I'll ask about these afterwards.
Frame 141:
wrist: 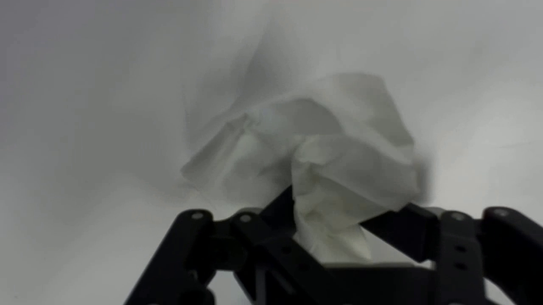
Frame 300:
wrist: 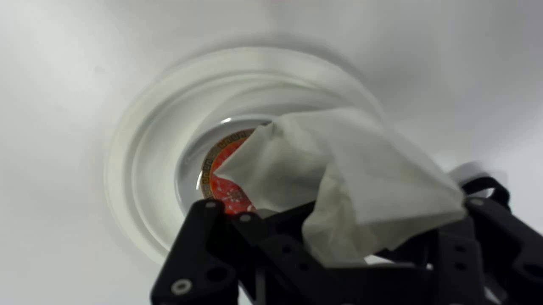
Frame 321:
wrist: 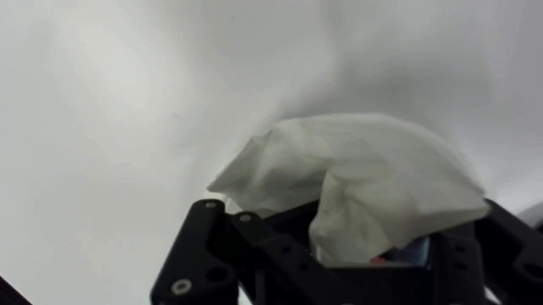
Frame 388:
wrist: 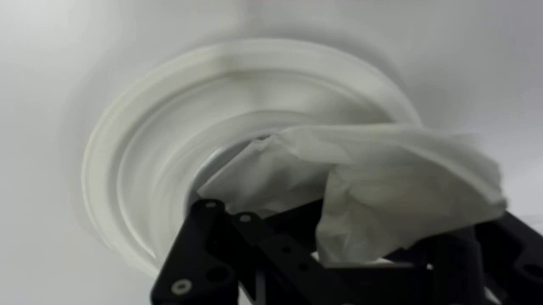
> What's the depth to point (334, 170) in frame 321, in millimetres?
135 mm.
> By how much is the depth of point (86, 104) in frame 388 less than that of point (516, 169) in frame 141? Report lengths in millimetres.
30 mm.
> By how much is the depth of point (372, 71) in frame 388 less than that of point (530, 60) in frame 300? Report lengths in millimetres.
30 mm.
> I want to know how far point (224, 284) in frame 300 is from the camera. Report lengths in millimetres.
84 mm.
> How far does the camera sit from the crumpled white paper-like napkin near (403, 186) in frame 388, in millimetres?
124 mm.
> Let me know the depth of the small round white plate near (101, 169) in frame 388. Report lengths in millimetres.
137 mm.
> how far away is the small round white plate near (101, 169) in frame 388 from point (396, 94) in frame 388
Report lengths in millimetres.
131 mm.
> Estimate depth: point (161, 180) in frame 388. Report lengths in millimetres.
149 mm.
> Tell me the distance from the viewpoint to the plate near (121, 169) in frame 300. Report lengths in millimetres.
163 mm.
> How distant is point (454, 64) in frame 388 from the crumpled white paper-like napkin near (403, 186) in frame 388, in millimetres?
53 mm.
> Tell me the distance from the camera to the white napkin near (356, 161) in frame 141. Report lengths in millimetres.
138 mm.
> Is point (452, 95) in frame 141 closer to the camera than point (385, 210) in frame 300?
No.
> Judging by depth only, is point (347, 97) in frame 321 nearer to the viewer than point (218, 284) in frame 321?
No.
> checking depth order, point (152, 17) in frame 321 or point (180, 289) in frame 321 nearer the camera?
Point (180, 289) in frame 321.
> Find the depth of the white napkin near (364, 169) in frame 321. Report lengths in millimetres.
131 mm.
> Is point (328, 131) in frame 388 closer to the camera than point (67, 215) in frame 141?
Yes.
